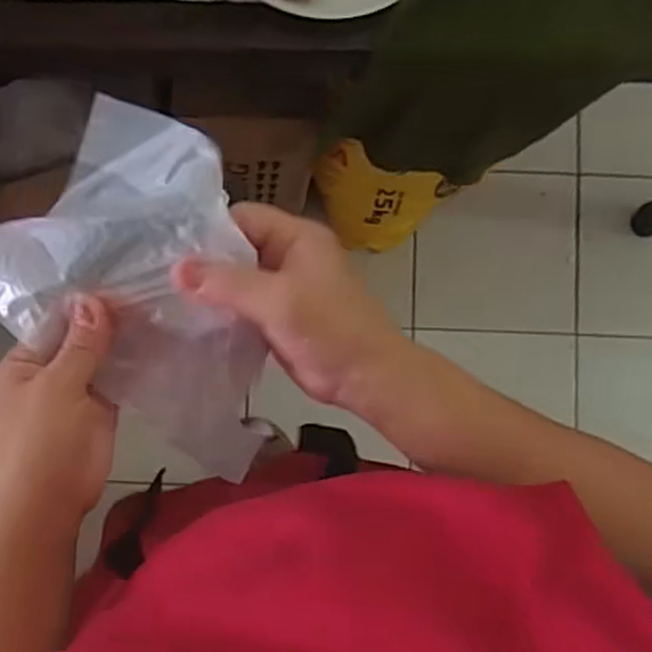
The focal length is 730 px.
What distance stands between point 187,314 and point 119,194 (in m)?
0.099

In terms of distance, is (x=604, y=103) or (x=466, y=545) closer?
(x=466, y=545)

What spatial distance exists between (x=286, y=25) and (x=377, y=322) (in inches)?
17.51

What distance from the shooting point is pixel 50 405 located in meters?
0.344

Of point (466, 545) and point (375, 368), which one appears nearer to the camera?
point (466, 545)

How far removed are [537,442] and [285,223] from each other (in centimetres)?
16.6

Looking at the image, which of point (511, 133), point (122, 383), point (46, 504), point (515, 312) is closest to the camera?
point (46, 504)

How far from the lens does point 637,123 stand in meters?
1.537

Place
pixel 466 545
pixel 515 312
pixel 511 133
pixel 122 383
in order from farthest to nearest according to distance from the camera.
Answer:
pixel 515 312 → pixel 511 133 → pixel 122 383 → pixel 466 545

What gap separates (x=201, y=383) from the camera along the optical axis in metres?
0.399

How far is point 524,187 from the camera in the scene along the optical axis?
1.396 meters

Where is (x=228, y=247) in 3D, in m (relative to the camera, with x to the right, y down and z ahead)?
(-0.051, -0.038, 0.369)

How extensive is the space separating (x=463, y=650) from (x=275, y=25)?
25.03 inches

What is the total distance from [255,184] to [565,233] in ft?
2.029

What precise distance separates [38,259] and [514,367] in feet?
3.889

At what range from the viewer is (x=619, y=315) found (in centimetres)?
144.4

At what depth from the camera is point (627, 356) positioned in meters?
1.414

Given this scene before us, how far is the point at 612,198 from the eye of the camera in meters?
1.426

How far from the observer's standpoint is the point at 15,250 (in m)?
0.374

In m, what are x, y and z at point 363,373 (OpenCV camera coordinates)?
(0.017, 0.025, 0.365)

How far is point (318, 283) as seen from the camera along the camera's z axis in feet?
1.212

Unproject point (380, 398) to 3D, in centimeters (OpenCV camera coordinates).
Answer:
(2.5, 3.8, 37.2)
